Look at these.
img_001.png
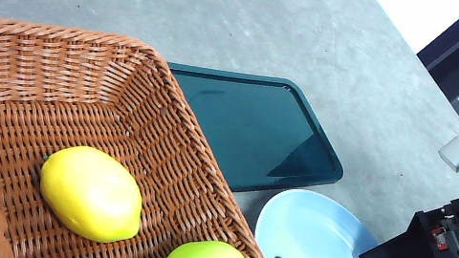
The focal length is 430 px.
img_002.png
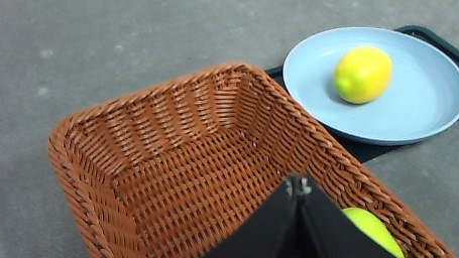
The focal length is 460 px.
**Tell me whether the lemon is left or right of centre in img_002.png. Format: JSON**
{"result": "right"}

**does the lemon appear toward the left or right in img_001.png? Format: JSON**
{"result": "left"}

